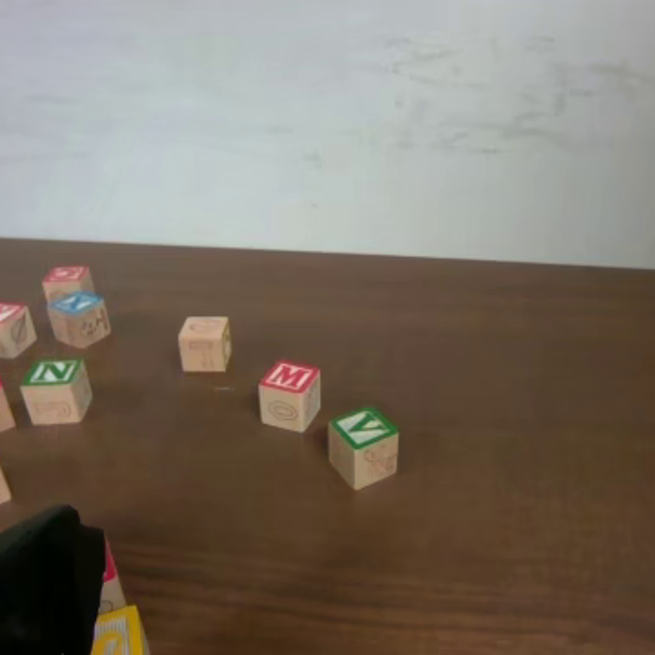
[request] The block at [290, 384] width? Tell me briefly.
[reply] About 1.4 inches across.
